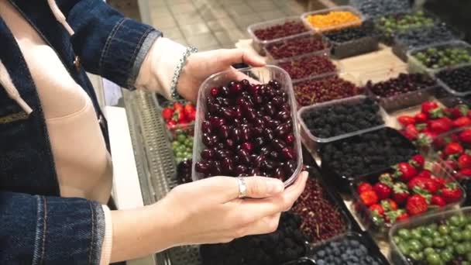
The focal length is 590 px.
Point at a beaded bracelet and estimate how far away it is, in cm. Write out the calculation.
Position in the image: (179, 72)
Opposite edges: (172, 98), (189, 47)
Apparent size = sqrt((189 - 172)**2 + (98 - 47)**2) = 54 px
Physical size ~ 6.3 cm
Depth = focal length * physical size / apparent size = 590 * 6.3 / 54 = 68.8 cm
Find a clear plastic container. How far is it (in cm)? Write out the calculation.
Position in the image: (252, 77)
Opposite edges: (197, 113), (294, 101)
Apparent size = sqrt((294 - 197)**2 + (113 - 101)**2) = 98 px
Physical size ~ 12.2 cm
Depth = focal length * physical size / apparent size = 590 * 12.2 / 98 = 73.4 cm
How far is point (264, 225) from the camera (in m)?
0.563
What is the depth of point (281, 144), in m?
0.626
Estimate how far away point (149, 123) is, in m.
0.928
